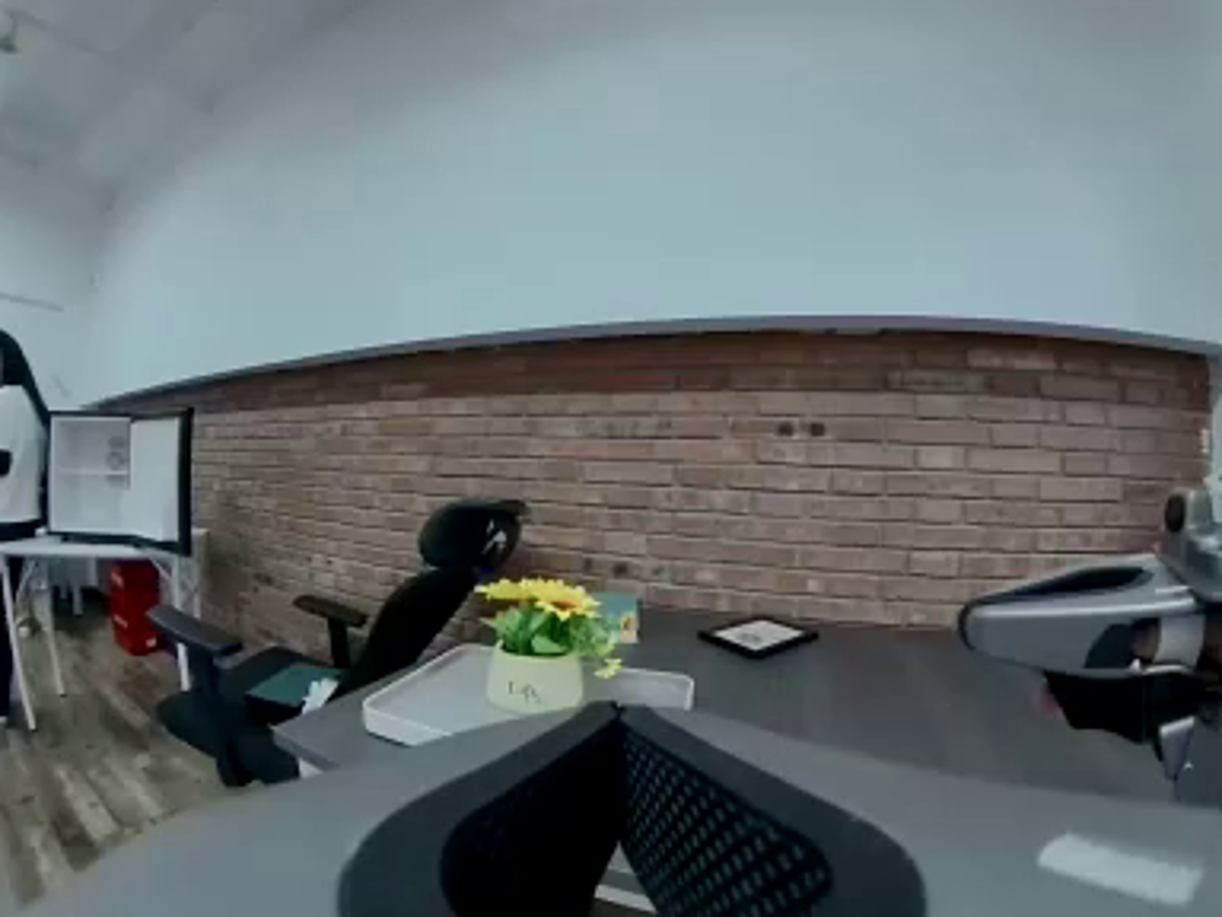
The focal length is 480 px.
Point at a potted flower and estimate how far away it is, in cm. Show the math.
Position in the image: (548, 635)
Edges: (496, 648), (614, 637)
Size in the image = sqrt((614 - 496)^2 + (648 - 637)^2) = 119 px
Real size: about 15.2 cm
Depth = focal length * real size / size in the image = 480 * 15.2 / 119 = 61.3 cm
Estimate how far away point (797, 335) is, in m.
1.049
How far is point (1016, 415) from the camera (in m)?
0.895
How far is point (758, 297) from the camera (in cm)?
94.9
